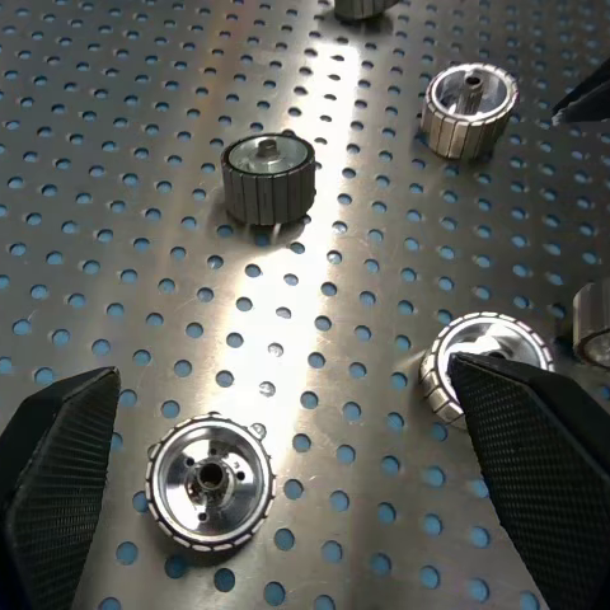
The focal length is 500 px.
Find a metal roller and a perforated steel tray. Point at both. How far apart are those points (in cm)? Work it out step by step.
Metal roller: at (470, 101), depth: about 23.6 cm
Perforated steel tray: at (29, 229), depth: about 21.8 cm
Gap in the image plane: about 21.1 cm
Depth gap = 23.6 - 21.8 = 1.8 cm
Distance = sqrt(gap in the image plane^2 + depth gap^2) = sqrt(21.1^2 + 1.8^2) = 21.2 cm
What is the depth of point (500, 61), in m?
0.29
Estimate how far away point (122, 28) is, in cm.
28.4
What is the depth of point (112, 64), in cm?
27.1
